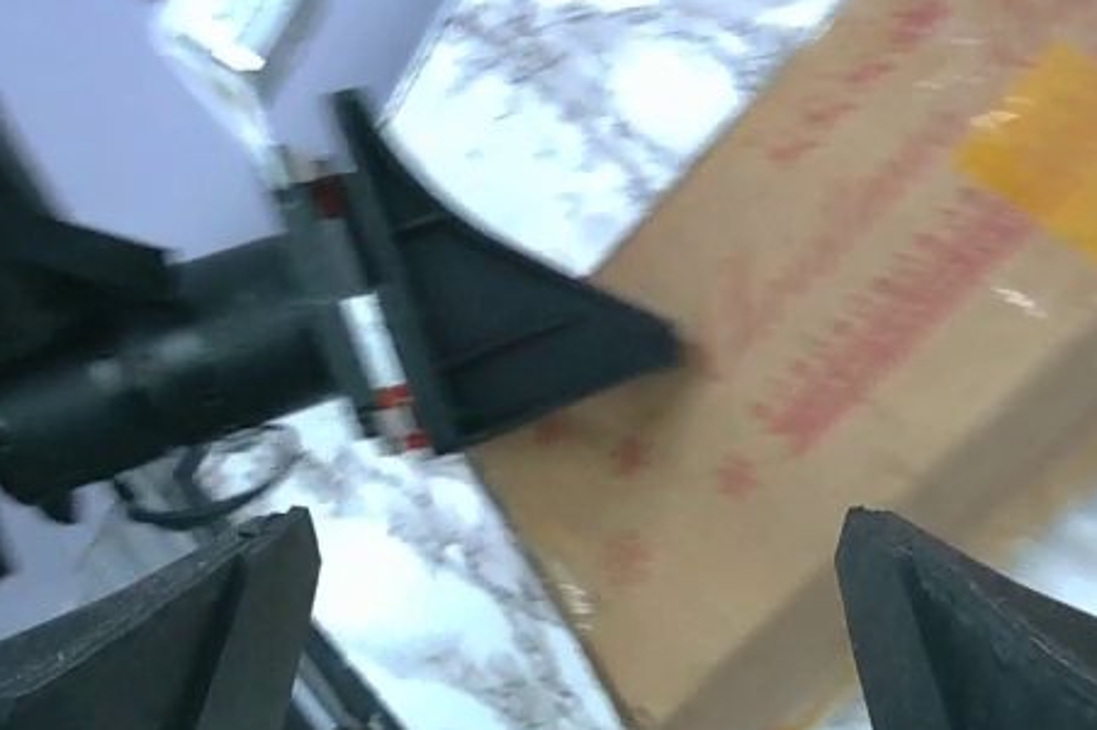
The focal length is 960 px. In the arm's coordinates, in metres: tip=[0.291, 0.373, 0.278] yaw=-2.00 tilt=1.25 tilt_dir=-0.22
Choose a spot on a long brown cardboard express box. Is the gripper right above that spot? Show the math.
Long brown cardboard express box: pixel (986, 237)
Where the gripper would land: (850, 616)
Gap right in the image ≈ 0.049 m
Gap up in the image ≈ 0.097 m
Image right, in the arm's axes = (cos(yaw), sin(yaw)) = (cos(-2.00), sin(-2.00)) = (-0.416, -0.909)
Image up, in the arm's axes = (-sin(yaw), cos(yaw)) = (0.909, -0.416)
Move = gap right × image right + gap up × image up = 0.049 × (-0.416, -0.909) + 0.097 × (0.909, -0.416) = (0.068, -0.085) m
Goal = tip + move = (0.291, 0.373) + (0.068, -0.085) = (0.359, 0.288) m
Length of the move = √(0.068² + (-0.085)²) = 0.109 m
Lined up (within 0.02 m)? 0.109 ≥ 0.02, so no
